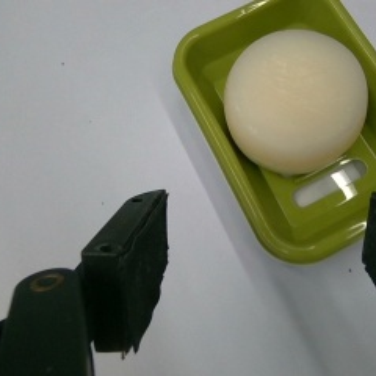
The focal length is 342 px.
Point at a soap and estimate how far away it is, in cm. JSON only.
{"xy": [293, 102], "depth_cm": 14.7}
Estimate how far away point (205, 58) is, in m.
0.184
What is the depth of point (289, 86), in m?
0.148
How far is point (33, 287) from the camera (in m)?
0.064
